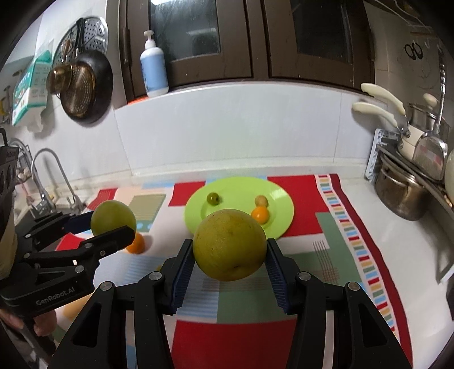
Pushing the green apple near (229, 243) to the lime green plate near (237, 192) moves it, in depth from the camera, farther
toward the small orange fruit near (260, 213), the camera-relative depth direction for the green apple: farther
